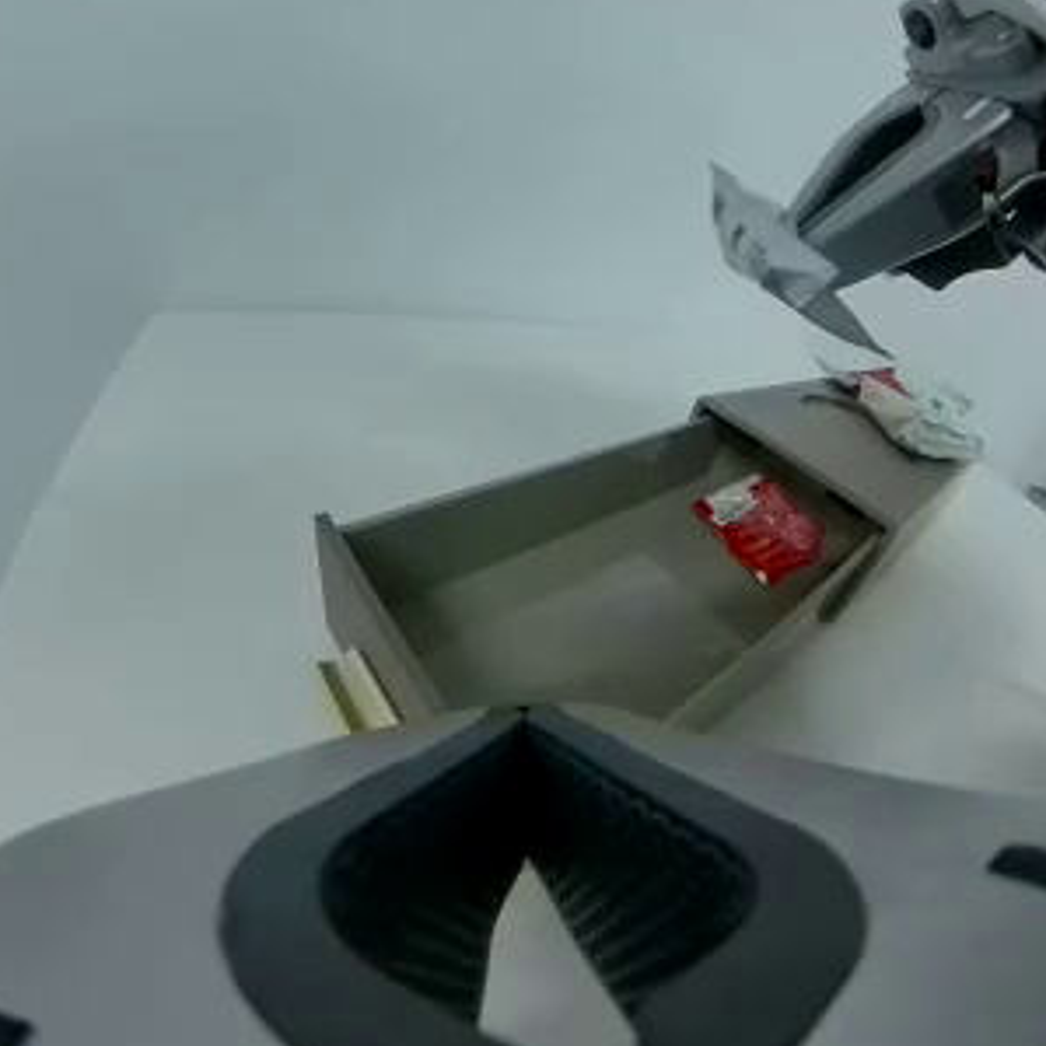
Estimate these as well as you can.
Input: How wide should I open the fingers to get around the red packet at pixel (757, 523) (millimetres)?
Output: 60
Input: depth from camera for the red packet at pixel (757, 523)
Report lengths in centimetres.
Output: 26.1
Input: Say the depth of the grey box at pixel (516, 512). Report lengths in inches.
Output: 8.5
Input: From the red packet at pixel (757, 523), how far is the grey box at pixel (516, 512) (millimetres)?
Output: 134
